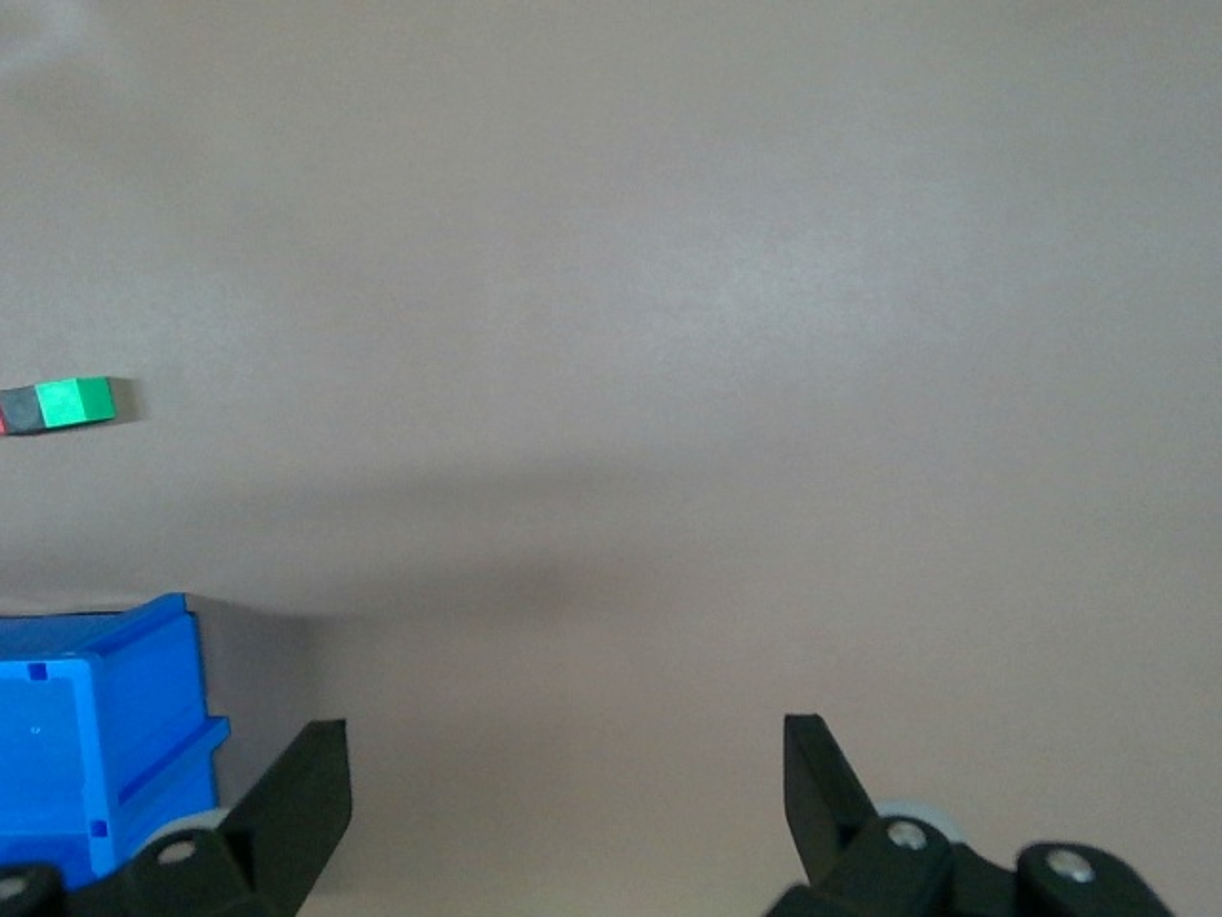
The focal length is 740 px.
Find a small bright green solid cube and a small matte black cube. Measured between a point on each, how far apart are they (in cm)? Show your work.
Small bright green solid cube: at (69, 402), depth ≈ 58.8 cm
Small matte black cube: at (20, 402), depth ≈ 58.8 cm
Difference across the image ≈ 4.0 cm
Depth difference = 58.8 − 58.8 = 0.0 cm
Distance = √(difference across the image² + depth difference²) = √(4.0² + 0.0²) = 4.0 cm
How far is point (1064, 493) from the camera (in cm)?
59.7
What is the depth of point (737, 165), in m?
0.577
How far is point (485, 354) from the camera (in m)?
0.608
